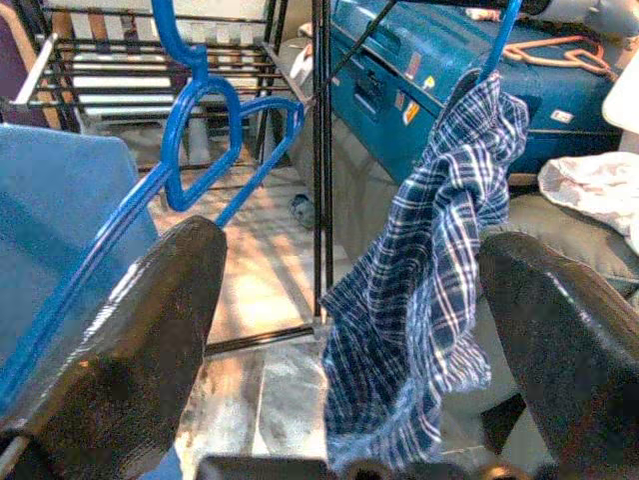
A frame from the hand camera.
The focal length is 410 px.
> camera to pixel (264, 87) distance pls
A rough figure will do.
Approximately 93 cm
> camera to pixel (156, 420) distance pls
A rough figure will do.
Approximately 7 cm
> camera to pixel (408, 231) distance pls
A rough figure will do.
Approximately 31 cm
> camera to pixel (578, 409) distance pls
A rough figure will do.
Approximately 7 cm
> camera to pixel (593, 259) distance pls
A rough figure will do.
Approximately 53 cm
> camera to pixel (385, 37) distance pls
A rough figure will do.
Approximately 70 cm
